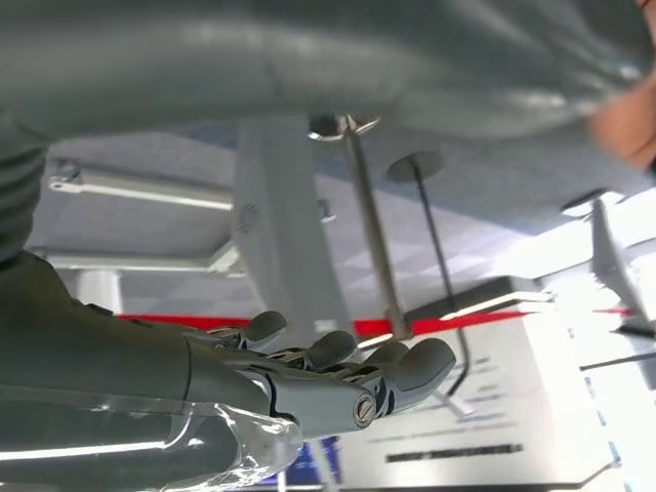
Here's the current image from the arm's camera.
In camera coordinates, the spot at pixel <295, 298> has a depth of one hundred fourteen centimetres.
From the spot at pixel <382, 264> to the spot at pixel <76, 169> it is one hundred twenty-six centimetres.
The distance from the camera to the spot at pixel <611, 274> is three hundred one centimetres.
The z-distance from the camera to the spot at pixel <624, 173> is two hundred ninety-six centimetres.
When the spot at pixel <76, 169> and the spot at pixel <261, 190> are compared by distance to the camera, the closer is the spot at pixel <261, 190>.
In camera coordinates, the spot at pixel <277, 284> has a depth of one hundred seventeen centimetres.
